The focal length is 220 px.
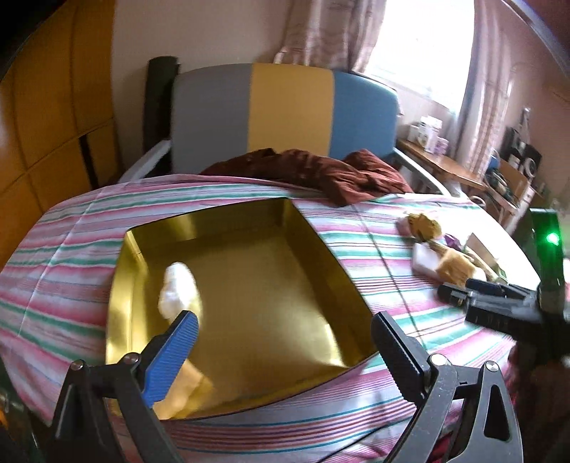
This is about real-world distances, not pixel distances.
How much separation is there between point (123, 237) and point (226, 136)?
715 millimetres

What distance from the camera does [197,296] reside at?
10.47 inches

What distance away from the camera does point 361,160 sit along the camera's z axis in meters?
0.717

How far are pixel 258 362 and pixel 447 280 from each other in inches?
12.66

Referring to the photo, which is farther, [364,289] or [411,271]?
[411,271]

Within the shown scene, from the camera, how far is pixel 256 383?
19.7 centimetres

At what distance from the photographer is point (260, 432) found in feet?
0.507

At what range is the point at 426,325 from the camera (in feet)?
0.825

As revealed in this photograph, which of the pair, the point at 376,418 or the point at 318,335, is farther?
the point at 318,335

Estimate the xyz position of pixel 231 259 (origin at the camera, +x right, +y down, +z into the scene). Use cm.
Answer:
(-7.7, 1.5, 31.8)

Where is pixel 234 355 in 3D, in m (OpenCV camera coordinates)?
(-0.053, 0.116, 0.217)

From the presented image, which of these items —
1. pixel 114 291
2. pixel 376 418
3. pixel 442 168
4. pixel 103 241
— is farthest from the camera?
pixel 442 168

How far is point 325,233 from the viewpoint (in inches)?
14.96

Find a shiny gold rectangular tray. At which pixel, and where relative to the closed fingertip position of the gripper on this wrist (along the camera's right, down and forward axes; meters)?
[249, 277], offset (-0.047, 0.004, 0.166)

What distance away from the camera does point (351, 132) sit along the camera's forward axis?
2.953 feet

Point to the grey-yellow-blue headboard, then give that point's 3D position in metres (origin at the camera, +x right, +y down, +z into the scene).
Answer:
[285, 107], at (0.008, -0.627, 0.818)

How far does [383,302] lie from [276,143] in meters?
0.851

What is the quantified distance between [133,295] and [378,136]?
1.151 metres

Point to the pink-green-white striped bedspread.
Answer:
[71, 249]

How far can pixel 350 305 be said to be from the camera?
0.795 feet
